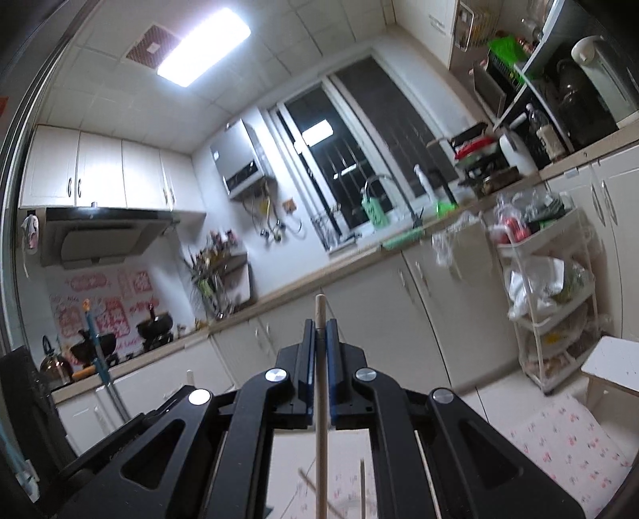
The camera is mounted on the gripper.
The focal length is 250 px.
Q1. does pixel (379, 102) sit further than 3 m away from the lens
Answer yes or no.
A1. no

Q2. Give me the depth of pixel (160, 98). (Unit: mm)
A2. About 1113 mm.

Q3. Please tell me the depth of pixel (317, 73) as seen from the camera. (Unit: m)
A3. 1.554 m or so.

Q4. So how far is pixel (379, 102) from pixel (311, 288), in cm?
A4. approx 145.9 cm

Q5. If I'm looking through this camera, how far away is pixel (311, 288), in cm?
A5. I'd say 107.1 cm.

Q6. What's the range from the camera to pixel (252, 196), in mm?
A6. I'd estimate 1707 mm.

